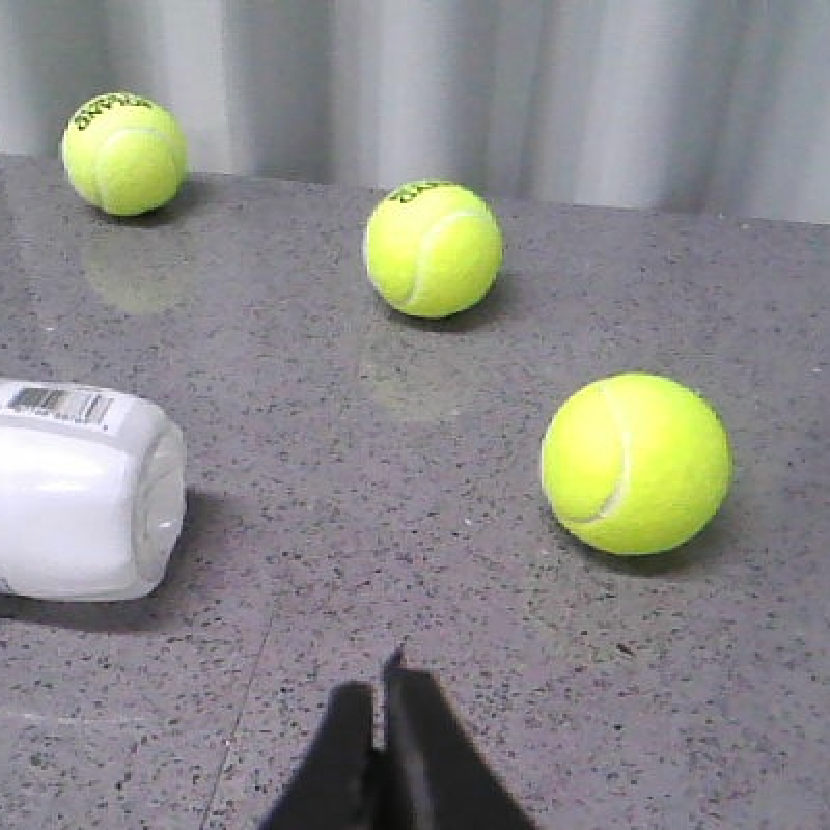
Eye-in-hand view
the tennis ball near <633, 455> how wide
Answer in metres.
0.066
